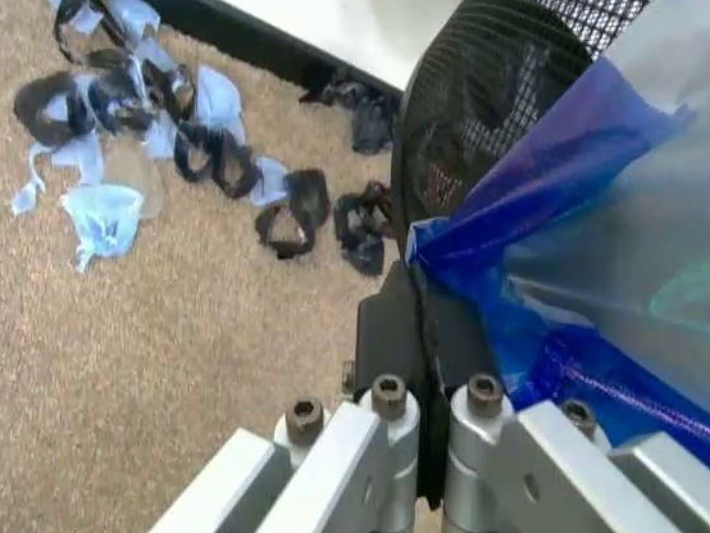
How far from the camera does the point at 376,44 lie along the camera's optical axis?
48.9cm

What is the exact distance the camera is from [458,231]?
0.129m

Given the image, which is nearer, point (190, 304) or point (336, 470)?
point (336, 470)

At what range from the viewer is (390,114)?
550mm

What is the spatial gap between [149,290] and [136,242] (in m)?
0.036

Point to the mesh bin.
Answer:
[505, 78]

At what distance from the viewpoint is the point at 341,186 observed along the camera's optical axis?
0.520 meters

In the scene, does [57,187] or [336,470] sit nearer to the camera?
[336,470]

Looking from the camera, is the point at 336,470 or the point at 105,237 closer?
the point at 336,470

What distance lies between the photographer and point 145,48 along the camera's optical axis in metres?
0.435

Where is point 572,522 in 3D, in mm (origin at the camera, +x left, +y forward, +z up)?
(-33, 61, -29)

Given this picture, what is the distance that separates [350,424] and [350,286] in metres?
0.414

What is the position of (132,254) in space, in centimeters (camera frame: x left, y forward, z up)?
(20.4, 39.3, 0.8)

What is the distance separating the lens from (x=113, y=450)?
342 millimetres

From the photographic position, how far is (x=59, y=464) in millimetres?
325

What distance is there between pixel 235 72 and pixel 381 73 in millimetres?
173

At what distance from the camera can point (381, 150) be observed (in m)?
0.560
